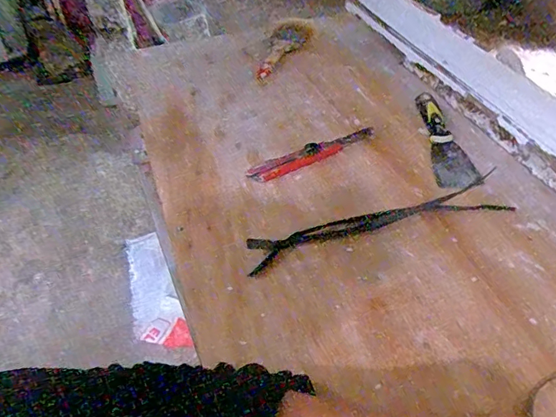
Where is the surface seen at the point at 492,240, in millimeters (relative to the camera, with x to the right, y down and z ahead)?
(242, 36, 503)

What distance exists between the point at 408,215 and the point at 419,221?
1.4 cm

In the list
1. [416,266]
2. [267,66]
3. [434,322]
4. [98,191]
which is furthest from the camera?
[98,191]

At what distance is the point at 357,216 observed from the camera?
53.3 cm

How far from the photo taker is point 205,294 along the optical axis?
0.472 meters

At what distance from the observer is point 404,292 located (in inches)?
18.20

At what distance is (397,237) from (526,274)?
0.138 metres

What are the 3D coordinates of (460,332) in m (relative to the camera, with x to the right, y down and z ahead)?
(0.176, 0.119, 0.431)

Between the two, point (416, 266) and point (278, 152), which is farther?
point (278, 152)

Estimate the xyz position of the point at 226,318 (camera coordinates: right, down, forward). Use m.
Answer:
(-0.051, 0.109, 0.452)

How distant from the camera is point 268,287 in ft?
1.543

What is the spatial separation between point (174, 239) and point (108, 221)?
1.303 metres

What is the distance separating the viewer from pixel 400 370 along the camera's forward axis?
40.6 cm

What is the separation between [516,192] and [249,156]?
0.340m

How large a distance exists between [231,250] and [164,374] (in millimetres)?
166

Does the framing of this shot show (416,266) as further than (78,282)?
No

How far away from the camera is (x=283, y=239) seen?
510 mm

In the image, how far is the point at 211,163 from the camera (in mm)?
614

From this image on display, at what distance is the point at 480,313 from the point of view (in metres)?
0.444

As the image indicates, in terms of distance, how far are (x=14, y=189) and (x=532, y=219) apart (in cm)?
168.8

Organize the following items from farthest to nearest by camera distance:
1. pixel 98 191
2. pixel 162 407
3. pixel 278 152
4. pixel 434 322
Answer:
pixel 98 191, pixel 278 152, pixel 434 322, pixel 162 407

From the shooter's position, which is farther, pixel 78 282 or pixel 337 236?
pixel 78 282

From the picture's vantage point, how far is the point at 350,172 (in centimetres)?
58.3
